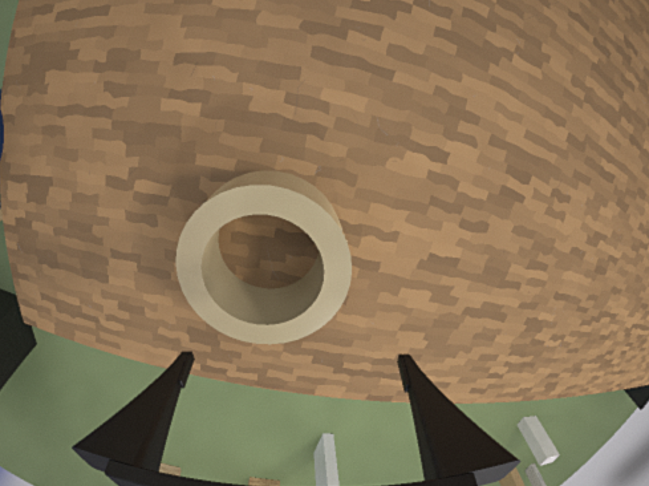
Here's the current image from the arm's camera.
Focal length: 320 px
camera range to the surface at (263, 262):
0.241 m.
more distant: the surface at (435, 264) or the surface at (604, 327):
The surface at (604, 327).
the surface at (538, 379) distance from lens:
0.333 m.
depth at the surface at (593, 252):
0.264 m.
depth order the surface at (593, 331) vs the surface at (589, 182) - farther:
The surface at (593, 331).
Euclidean distance the surface at (538, 379) to the surface at (589, 182):
0.259 m.
